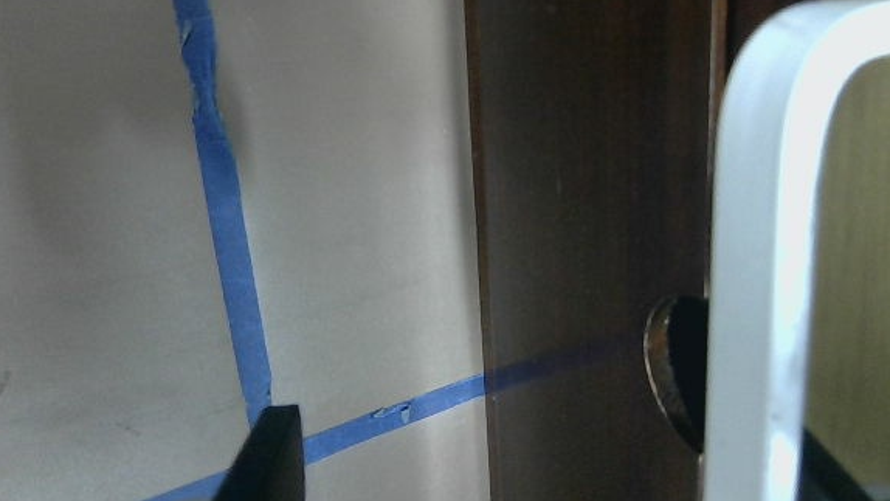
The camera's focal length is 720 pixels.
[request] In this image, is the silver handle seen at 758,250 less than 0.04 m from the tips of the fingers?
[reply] No
